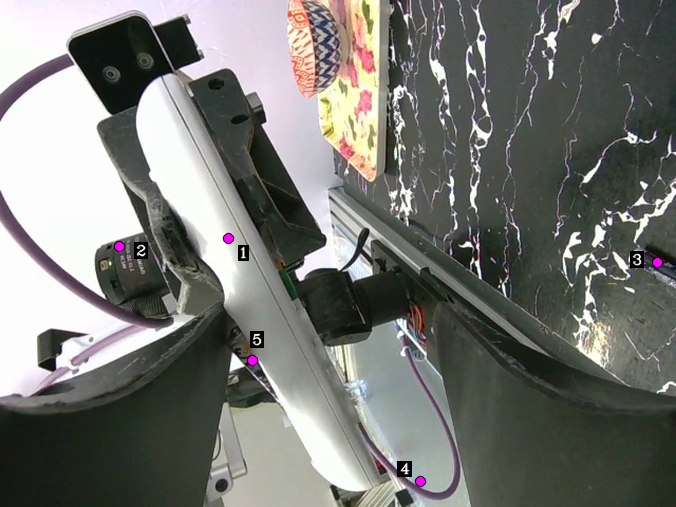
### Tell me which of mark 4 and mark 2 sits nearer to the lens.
Mark 2

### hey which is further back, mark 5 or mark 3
Mark 3

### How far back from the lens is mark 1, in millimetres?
112 millimeters

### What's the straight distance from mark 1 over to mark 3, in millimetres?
220 millimeters

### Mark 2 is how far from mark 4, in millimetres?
630 millimeters

